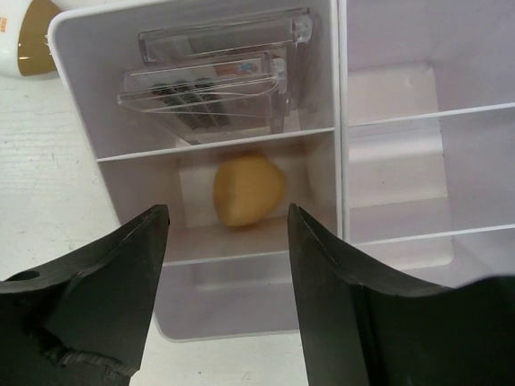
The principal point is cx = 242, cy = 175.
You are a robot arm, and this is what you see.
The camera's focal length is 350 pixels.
Estimate the beige sponge's position minus the fingertip point, component-wise along the camera axes x forward, y left, z up, in cm. Answer: (7.0, -1.0, 0.8)
where's the white oval compact relative to the fingertips? xyz in cm, axes x forward, y left, z up Answer: (7.9, 15.0, 12.1)
